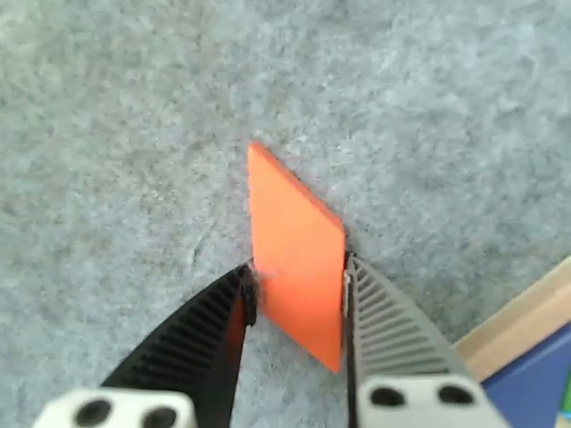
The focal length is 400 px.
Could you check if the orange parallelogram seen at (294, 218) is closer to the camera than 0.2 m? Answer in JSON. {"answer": true}
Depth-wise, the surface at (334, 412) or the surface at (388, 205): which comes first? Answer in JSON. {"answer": "surface at (388, 205)"}
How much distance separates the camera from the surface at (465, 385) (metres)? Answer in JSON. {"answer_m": 0.074}
